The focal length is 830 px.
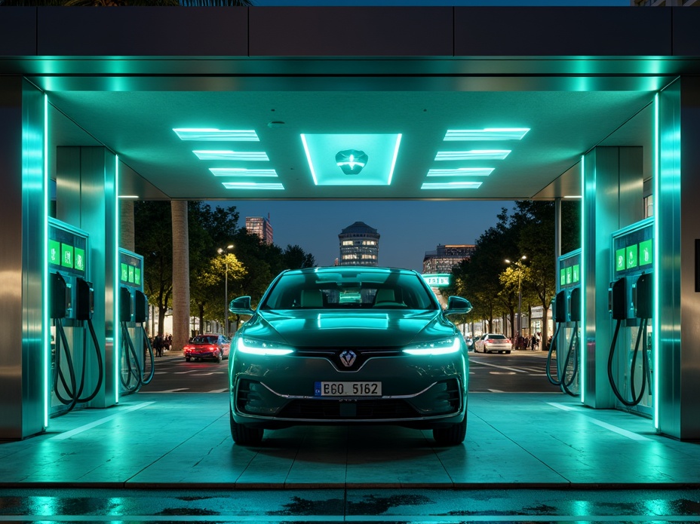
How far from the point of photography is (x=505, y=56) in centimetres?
869

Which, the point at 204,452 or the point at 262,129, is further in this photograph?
the point at 262,129

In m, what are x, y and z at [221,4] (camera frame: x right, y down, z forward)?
(-3.10, -6.22, 19.92)

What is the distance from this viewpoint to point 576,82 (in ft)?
31.3

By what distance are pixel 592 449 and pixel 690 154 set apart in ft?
11.2

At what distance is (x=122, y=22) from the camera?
8622 millimetres

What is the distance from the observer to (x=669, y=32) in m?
8.66

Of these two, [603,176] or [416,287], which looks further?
[603,176]

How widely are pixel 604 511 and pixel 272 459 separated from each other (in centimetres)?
315

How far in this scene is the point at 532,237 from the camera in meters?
52.0

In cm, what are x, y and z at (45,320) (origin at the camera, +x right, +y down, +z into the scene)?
(-350, 67, 949)

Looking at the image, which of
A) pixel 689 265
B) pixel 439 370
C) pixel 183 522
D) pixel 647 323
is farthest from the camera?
pixel 647 323

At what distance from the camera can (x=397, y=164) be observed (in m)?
14.7

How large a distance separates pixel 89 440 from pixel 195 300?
51381 millimetres

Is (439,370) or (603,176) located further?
(603,176)

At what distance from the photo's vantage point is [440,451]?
8.12m

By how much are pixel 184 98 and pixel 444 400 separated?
17.1 ft

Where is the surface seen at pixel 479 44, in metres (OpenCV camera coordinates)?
(1.35, -2.28, 8.67)

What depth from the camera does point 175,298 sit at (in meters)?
42.6

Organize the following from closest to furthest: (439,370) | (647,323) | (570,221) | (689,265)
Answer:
(439,370), (689,265), (647,323), (570,221)

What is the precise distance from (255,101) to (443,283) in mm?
25632

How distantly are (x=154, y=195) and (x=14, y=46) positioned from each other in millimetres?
9195

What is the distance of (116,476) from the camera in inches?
268
